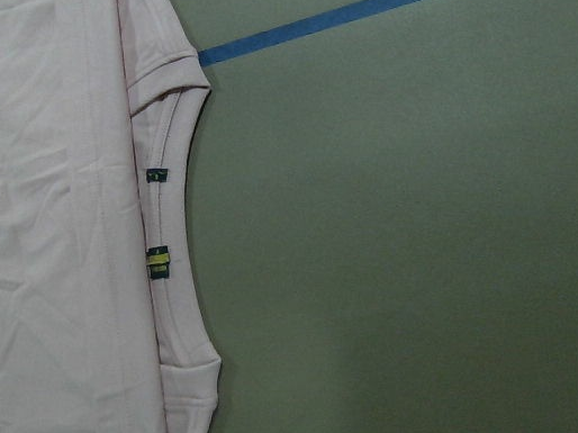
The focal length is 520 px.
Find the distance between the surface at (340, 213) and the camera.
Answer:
Roughly 10.9 inches.
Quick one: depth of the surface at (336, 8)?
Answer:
Roughly 11.4 inches.
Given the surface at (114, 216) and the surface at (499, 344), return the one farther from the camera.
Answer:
The surface at (114, 216).
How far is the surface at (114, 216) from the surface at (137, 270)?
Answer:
Roughly 1.4 inches.
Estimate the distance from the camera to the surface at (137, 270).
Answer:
Roughly 11.5 inches.
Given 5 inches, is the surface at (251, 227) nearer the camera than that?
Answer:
No.
